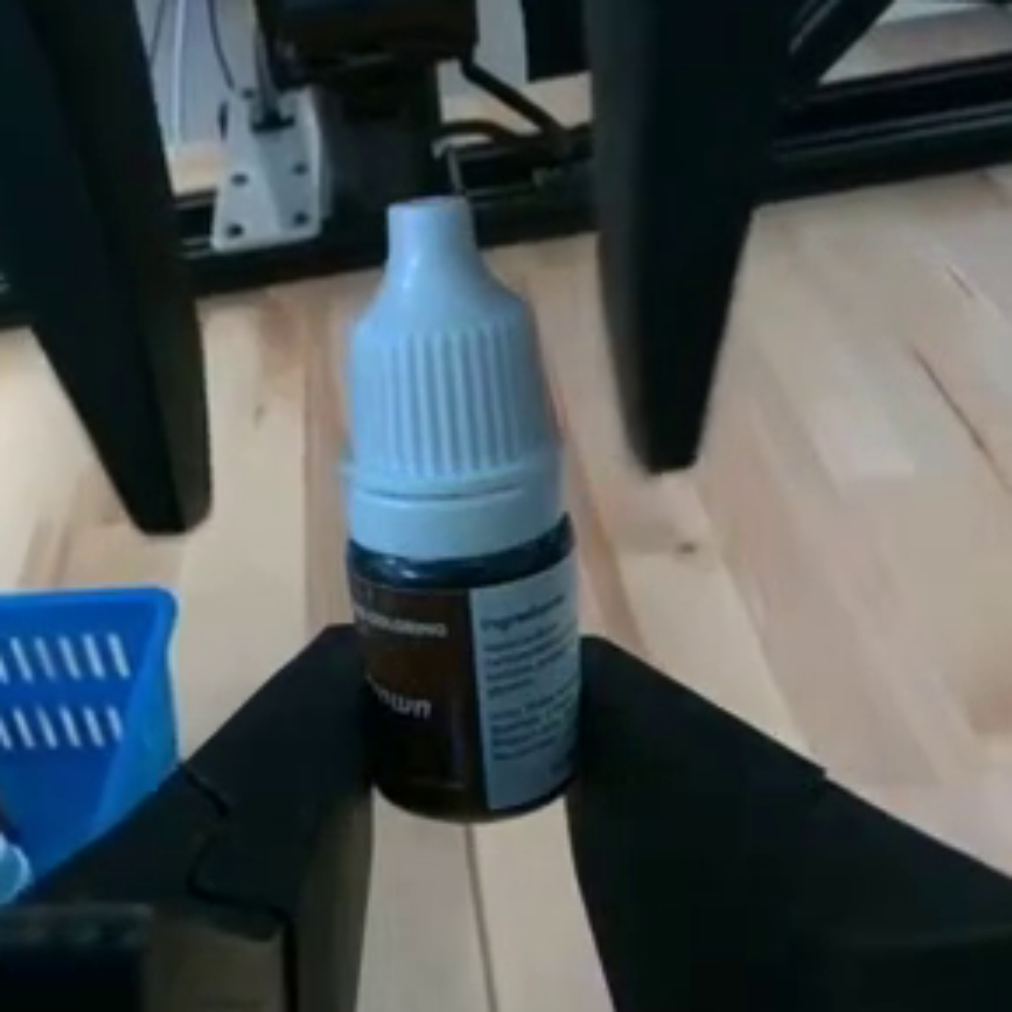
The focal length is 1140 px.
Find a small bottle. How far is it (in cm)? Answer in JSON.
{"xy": [460, 527], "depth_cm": 8.3}
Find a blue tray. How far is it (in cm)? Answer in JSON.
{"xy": [40, 663], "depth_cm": 30.8}
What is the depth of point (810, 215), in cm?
49.2
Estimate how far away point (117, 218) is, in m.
0.080
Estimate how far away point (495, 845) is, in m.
0.287
